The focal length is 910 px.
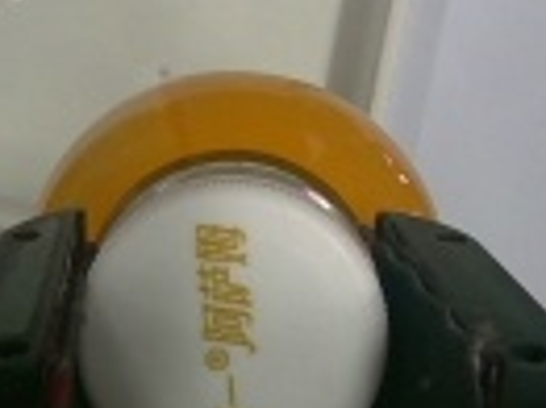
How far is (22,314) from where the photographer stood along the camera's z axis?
0.266 feet

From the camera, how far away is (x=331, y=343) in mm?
92

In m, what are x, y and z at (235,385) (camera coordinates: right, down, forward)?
(-0.004, 0.018, 0.092)

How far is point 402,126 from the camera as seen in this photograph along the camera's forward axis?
12.43 inches

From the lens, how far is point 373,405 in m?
0.096

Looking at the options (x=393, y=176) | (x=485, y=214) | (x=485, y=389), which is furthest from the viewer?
(x=485, y=214)

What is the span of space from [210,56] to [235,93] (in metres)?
0.197

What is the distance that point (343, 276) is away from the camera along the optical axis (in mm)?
92

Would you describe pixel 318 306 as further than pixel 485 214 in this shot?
No

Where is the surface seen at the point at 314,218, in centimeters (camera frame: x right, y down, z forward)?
(0.4, 0.2, 9.1)

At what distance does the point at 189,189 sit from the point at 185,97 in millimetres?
30

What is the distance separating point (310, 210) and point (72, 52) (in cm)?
23.6

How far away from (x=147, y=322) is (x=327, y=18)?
0.770 ft

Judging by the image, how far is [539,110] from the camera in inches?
12.44

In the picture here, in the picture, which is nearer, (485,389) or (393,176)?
(485,389)

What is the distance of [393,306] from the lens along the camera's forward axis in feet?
0.315

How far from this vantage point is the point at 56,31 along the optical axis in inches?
12.14

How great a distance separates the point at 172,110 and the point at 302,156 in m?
0.018

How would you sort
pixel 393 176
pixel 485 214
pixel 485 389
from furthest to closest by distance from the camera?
pixel 485 214 → pixel 393 176 → pixel 485 389

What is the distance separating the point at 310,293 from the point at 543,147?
242 mm

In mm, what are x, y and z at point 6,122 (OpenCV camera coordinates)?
(-93, -28, 309)

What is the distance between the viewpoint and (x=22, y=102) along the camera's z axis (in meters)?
0.309
